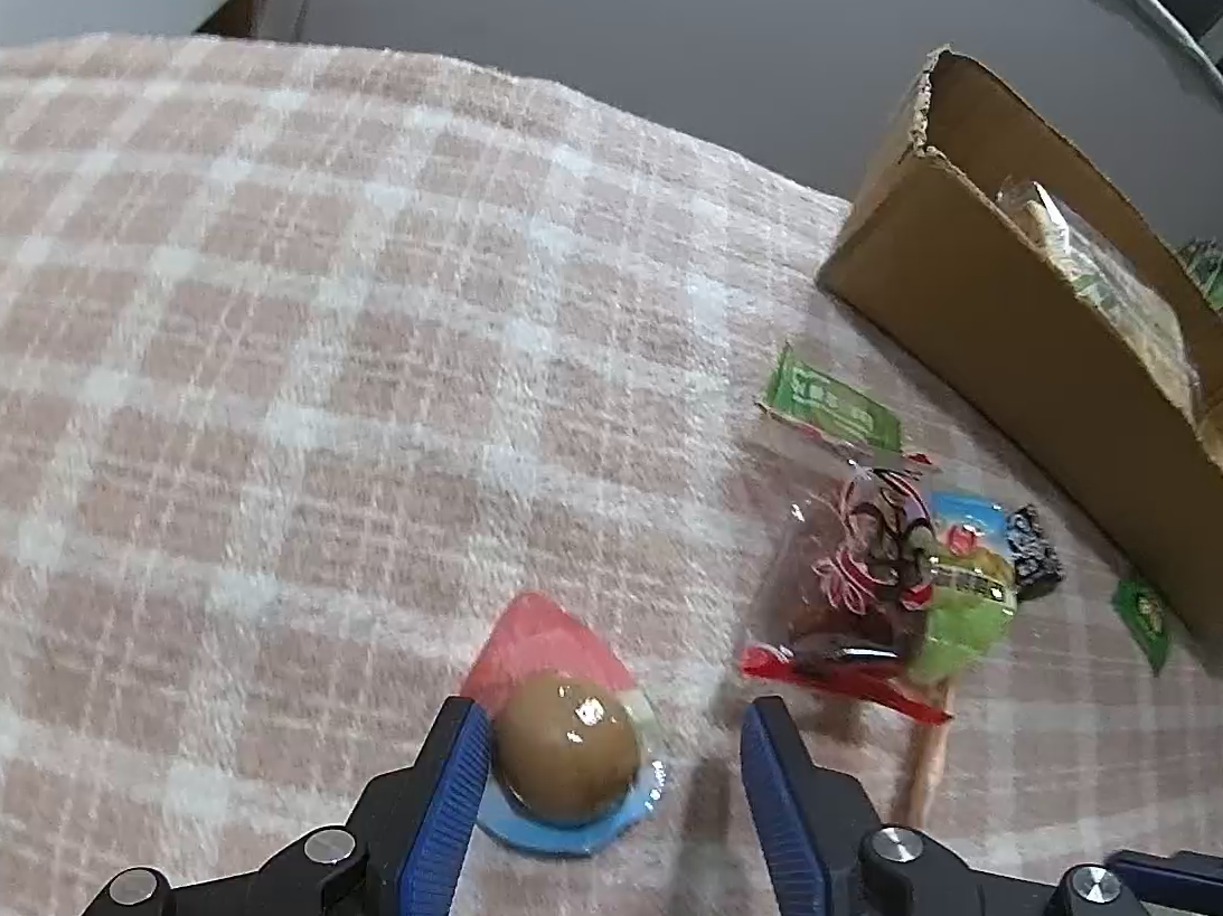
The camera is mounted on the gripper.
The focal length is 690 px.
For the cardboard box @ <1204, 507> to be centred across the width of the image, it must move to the left.
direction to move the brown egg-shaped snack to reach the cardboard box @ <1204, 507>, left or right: right
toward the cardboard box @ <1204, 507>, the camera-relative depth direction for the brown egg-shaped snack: farther
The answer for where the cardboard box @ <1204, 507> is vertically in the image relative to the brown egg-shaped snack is up.
